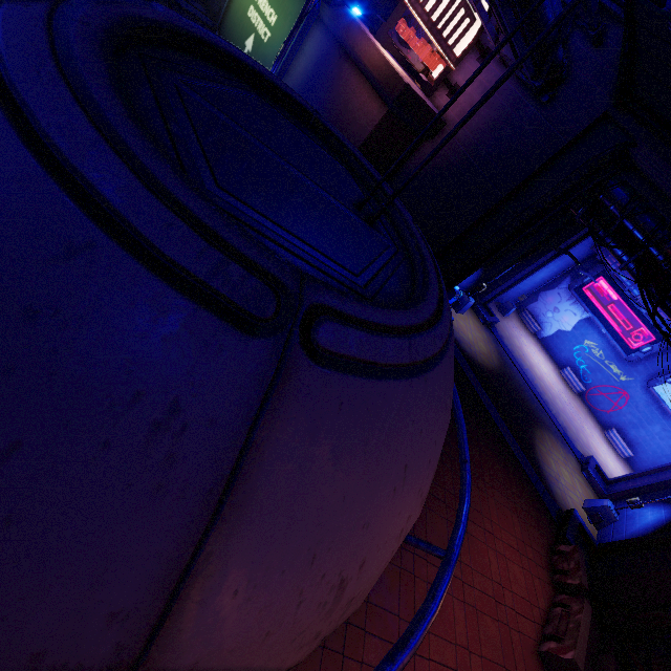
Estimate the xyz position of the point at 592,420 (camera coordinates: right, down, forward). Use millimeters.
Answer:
(20618, 6845, 26875)

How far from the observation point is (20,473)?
1299 mm

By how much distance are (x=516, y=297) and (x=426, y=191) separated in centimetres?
1887

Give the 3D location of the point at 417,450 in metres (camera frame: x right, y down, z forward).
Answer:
(0.64, 0.89, 2.60)

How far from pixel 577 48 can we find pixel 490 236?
6.54 m

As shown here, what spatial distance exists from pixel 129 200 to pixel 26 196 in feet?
1.19

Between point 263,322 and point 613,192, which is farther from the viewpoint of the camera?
point 613,192

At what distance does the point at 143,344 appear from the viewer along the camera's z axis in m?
1.45

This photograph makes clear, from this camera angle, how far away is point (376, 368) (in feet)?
7.00

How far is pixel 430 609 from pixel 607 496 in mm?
21218

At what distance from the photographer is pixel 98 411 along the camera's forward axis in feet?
4.53

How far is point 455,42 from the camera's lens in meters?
12.3

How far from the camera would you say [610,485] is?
19250 mm

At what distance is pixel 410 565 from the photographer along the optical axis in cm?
777

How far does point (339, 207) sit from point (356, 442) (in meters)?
2.32

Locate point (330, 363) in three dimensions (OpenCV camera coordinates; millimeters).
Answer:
(-27, 157, 1895)

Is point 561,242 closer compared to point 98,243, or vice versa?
point 98,243

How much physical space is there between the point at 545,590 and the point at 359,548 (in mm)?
12370

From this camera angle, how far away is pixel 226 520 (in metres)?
1.62

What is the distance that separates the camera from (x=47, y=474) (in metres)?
1.32

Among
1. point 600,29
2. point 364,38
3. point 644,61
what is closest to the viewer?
point 644,61

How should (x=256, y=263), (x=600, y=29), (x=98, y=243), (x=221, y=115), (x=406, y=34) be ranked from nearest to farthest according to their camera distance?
1. (x=98, y=243)
2. (x=256, y=263)
3. (x=221, y=115)
4. (x=600, y=29)
5. (x=406, y=34)
